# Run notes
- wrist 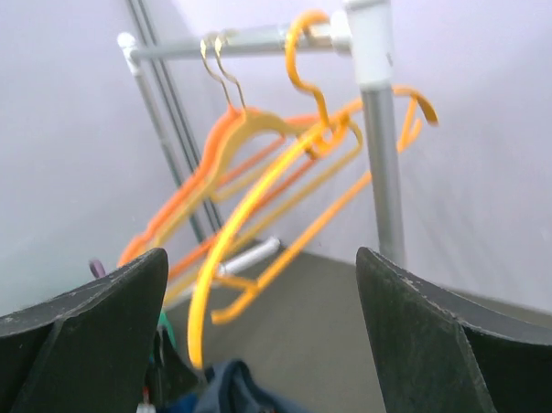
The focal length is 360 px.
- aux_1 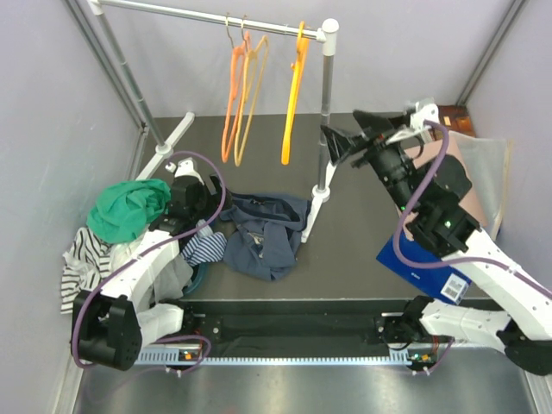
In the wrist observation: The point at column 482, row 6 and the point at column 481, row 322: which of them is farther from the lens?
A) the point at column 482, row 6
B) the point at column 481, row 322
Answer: A) the point at column 482, row 6
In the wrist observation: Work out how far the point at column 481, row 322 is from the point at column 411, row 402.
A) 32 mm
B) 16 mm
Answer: A) 32 mm
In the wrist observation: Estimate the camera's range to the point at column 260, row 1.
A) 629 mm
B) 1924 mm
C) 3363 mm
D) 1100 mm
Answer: A) 629 mm
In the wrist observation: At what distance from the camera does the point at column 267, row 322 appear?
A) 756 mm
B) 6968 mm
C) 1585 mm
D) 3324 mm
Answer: A) 756 mm
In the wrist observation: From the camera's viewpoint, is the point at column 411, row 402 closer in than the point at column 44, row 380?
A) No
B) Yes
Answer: A) No
